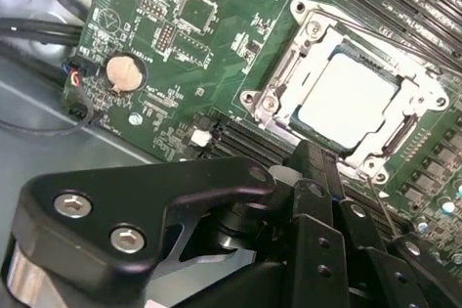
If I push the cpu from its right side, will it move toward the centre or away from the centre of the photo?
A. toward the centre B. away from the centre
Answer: A. toward the centre
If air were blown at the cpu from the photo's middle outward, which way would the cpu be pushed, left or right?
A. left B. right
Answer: B. right
